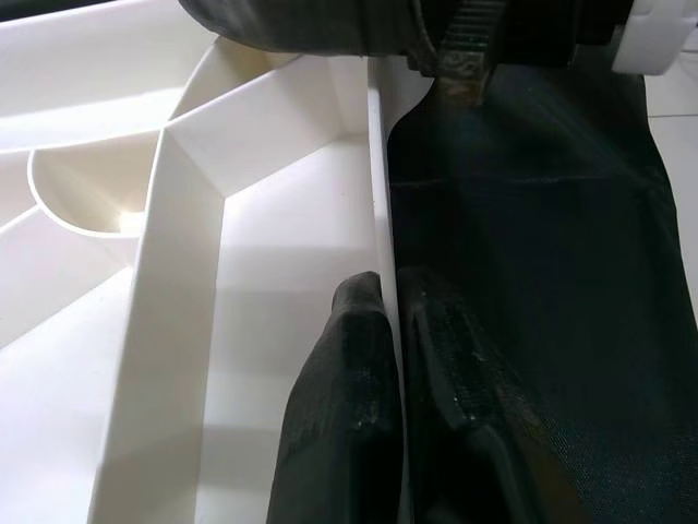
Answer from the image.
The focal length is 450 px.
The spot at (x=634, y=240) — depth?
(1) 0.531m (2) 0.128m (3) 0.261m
(2)
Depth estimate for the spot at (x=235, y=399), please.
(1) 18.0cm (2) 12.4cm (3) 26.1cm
(2)
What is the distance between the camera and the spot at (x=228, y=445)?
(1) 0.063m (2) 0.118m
(2)
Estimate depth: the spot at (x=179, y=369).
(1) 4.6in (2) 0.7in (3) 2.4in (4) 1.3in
(1)
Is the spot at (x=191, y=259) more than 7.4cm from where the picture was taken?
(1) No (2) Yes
(2)
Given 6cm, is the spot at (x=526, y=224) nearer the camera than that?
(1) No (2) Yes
(1)
